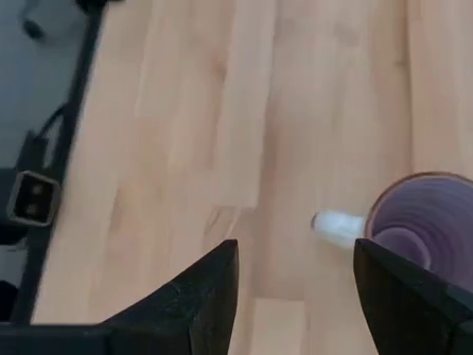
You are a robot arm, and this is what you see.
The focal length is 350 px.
On a round trip from its current spot to the mug at 438,220 and back, does the gripper's outbound leg head left in the camera view? Format: JSON
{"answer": "no"}
Would someone who claims the pale handle at 337,226 lies left of the image centre be mistaken? Format: JSON
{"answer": "yes"}
Between the mug at 438,220 and the pale handle at 337,226, which has the larger pixel column number, counting from the image's left edge: the mug at 438,220 or the pale handle at 337,226? Format: JSON
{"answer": "the mug"}
